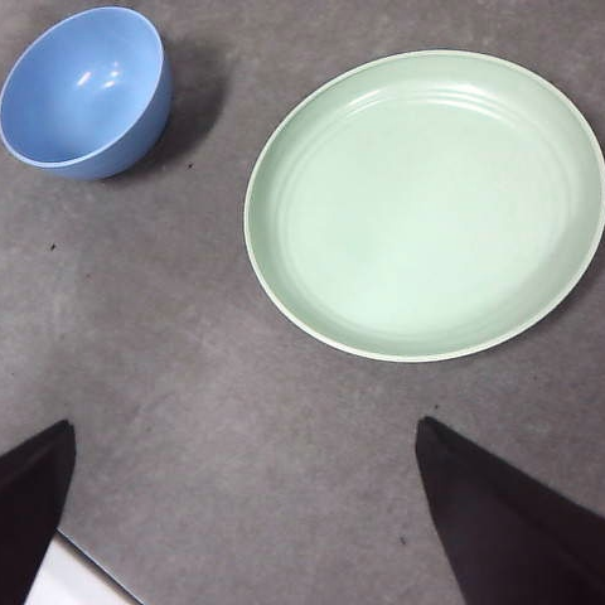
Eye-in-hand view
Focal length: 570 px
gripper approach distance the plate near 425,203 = 24 centimetres
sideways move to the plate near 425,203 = Right: 11 centimetres
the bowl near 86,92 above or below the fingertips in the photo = Above
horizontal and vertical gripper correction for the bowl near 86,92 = Left: 13 centimetres; up: 6 centimetres
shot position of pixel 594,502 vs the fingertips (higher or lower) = Lower
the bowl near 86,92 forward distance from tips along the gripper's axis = 39 centimetres
